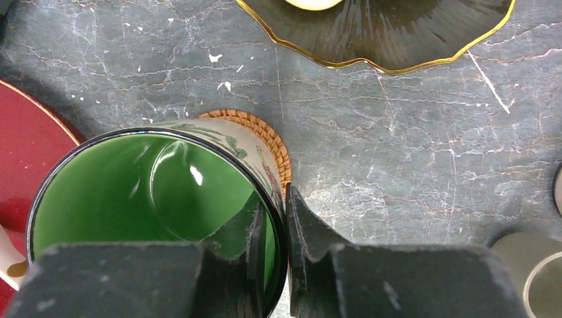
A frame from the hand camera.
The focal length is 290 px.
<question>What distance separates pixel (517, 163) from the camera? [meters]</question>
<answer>Roughly 0.251 meters.</answer>
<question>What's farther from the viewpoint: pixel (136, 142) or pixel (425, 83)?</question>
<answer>Pixel (425, 83).</answer>
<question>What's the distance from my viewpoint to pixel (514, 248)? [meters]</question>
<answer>Roughly 0.233 meters.</answer>
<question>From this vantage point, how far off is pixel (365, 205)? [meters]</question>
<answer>Roughly 0.255 meters.</answer>
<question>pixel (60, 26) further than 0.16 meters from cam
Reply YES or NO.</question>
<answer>YES.</answer>
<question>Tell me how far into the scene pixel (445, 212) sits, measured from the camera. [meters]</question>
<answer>Roughly 0.256 meters.</answer>
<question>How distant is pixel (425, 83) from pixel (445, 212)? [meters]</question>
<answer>Roughly 0.116 meters.</answer>
